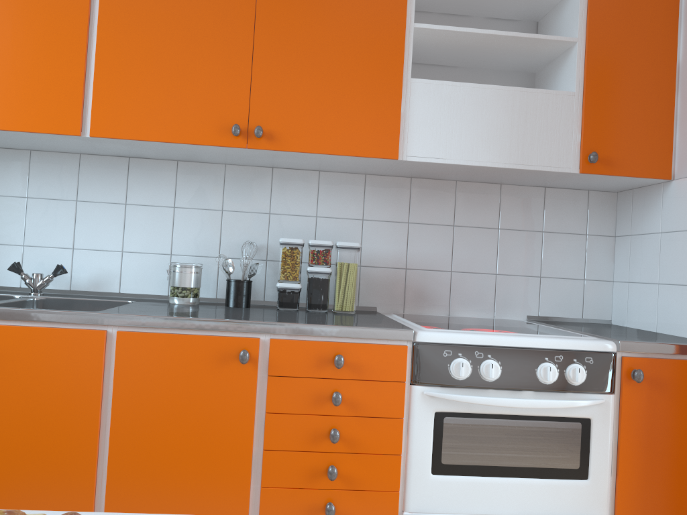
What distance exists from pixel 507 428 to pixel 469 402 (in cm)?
16

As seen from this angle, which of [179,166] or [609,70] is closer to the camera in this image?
[609,70]

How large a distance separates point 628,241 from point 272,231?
1.42 m

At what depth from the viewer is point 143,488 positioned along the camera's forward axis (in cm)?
165

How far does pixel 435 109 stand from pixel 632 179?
774 millimetres

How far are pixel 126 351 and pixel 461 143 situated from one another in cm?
129

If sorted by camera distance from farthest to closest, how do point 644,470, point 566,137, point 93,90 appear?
point 566,137 > point 93,90 > point 644,470

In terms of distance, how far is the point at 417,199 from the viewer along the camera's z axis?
241 cm

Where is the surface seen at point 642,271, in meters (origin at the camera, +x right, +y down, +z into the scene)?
(1.21, 0.08, 2.27)

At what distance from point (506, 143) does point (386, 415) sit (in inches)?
40.9

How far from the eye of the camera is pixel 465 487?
1.72 m

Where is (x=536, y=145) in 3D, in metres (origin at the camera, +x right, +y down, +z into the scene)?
(0.74, -0.37, 2.09)

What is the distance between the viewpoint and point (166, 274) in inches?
91.6

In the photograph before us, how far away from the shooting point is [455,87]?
207cm

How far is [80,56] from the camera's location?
1969 mm

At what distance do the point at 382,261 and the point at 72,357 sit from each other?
1221 mm

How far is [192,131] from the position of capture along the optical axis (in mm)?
1991

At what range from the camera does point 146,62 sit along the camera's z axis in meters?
1.98

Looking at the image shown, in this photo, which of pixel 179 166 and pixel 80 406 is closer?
pixel 80 406

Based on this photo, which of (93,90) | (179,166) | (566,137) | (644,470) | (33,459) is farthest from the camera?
(179,166)

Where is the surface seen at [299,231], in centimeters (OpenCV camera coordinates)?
(-10, -8, 237)

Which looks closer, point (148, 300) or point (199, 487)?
point (199, 487)

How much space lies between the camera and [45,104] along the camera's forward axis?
1.96 meters
